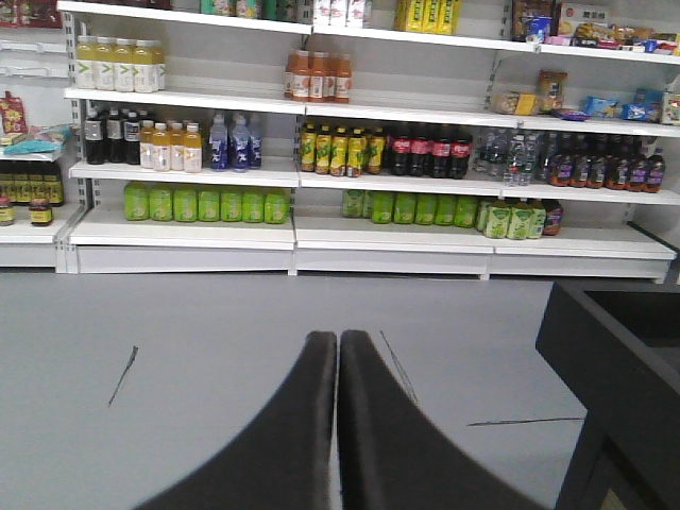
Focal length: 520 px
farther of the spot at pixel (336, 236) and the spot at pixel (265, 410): spot at pixel (336, 236)
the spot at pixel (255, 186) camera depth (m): 2.4
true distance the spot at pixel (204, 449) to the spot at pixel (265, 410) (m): 1.4
